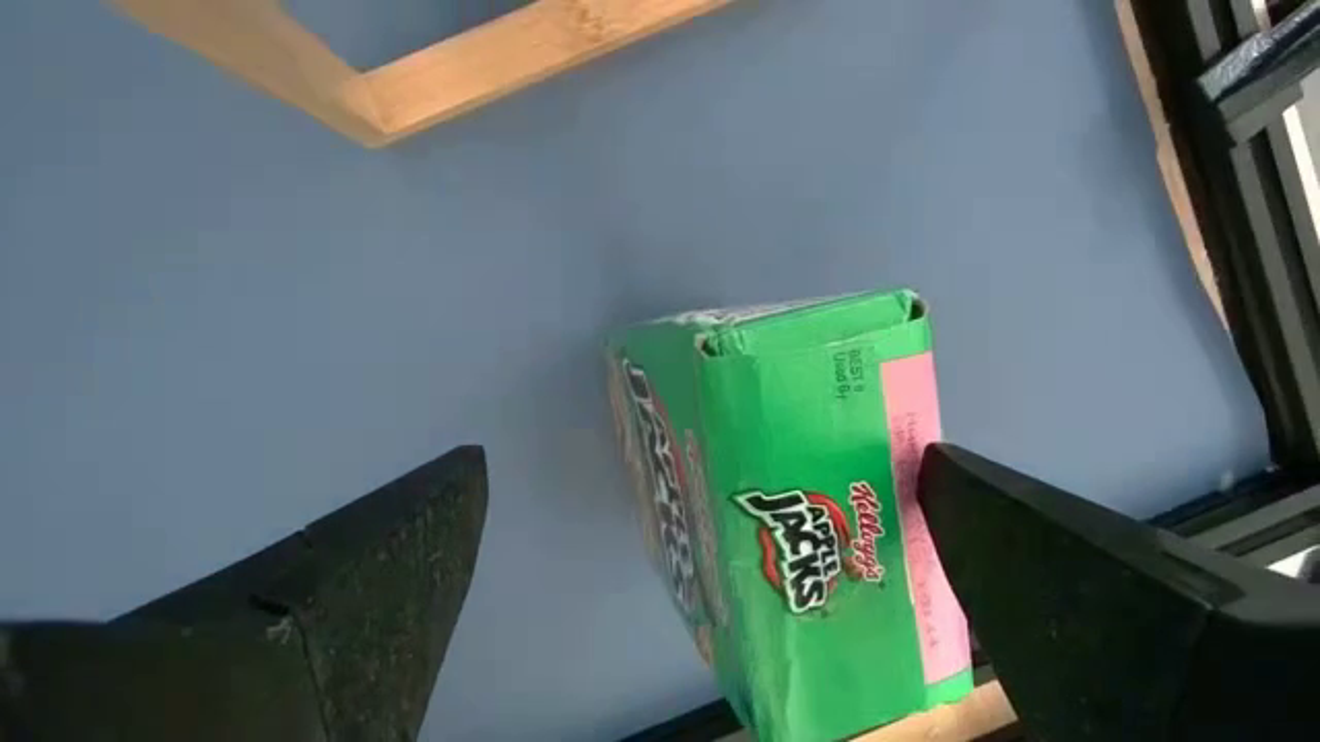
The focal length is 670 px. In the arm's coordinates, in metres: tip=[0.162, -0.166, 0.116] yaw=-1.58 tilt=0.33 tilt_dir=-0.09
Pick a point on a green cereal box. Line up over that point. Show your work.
Green cereal box: pixel (776, 409)
Spot straight below the gripper: (720, 483)
Error right in the image ≈ 0.008 m
Error up in the image ≈ 0.012 m
Image right, in the arm's axes = (cos(yaw), sin(yaw)) = (cos(-1.58), sin(-1.58)) = (-0.009, -1.000)
Image up, in the arm's axes = (-sin(yaw), cos(yaw)) = (1.000, -0.009)
Move = error right * image right + error up * image up = 0.008 * (-0.009, -1.000) + 0.012 * (1.000, -0.009) = (0.012, -0.008) m
New position = tip + move = (0.162, -0.166) + (0.012, -0.008) = (0.174, -0.174) m
Distance to move = sqrt(0.012^2 + (-0.008)^2) = 0.014 m
Lined up already (within 0.02 m)? 0.014 < 0.02, so yes
